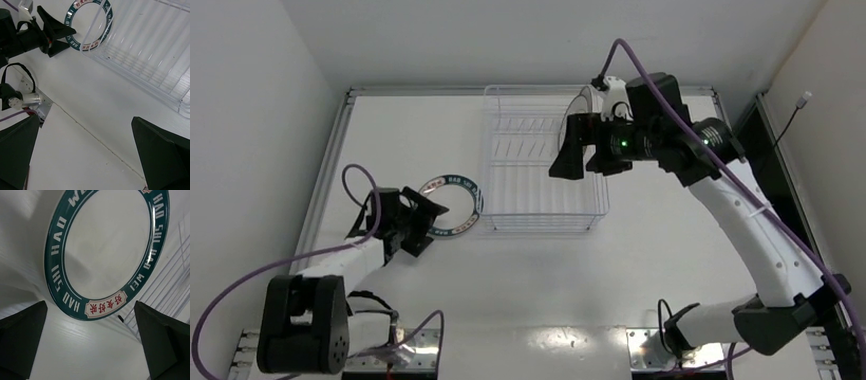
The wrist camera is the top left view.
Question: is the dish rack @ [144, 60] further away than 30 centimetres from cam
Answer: Yes.

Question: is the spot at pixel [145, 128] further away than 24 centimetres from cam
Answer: No.

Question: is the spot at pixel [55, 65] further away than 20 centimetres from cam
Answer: Yes.

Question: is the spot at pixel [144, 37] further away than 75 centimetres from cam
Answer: No.

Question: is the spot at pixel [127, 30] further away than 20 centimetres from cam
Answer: Yes.

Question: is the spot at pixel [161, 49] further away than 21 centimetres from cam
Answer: Yes.

